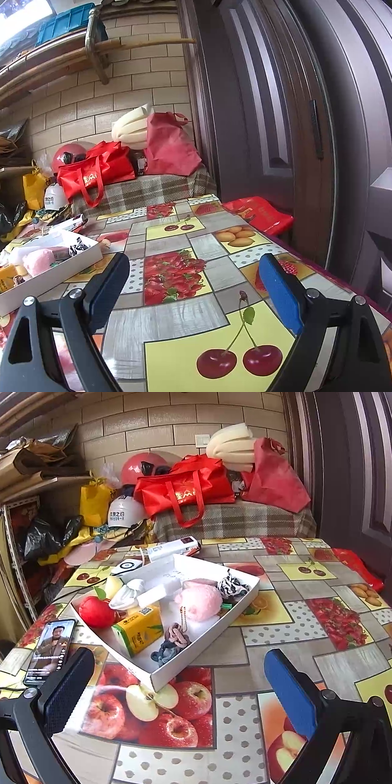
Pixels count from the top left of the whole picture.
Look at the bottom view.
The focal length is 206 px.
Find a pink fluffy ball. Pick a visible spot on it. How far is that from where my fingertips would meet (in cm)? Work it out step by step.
Where the fingertips would meet: pixel (178, 648), depth: about 13.1 cm
Pink fluffy ball: pixel (202, 603), depth: about 30.2 cm
Forward = object depth - fingertip depth = 30.2 - 13.1 = 17.1 cm
Right of the fingertips: about 3.5 cm
Down from the fingertips: about -2.2 cm
Straight-line distance = sqrt(forward^2 + right^2 + down^2) = sqrt(17.1^2 + 3.5^2 + (-2.2)^2) = 17.6 cm
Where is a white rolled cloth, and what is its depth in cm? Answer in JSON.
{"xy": [127, 593], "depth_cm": 33.1}
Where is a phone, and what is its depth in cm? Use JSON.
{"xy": [50, 651], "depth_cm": 28.7}
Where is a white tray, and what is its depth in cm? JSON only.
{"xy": [243, 599], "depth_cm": 33.8}
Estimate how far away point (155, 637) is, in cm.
31.1
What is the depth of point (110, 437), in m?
0.882
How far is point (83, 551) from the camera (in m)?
0.920
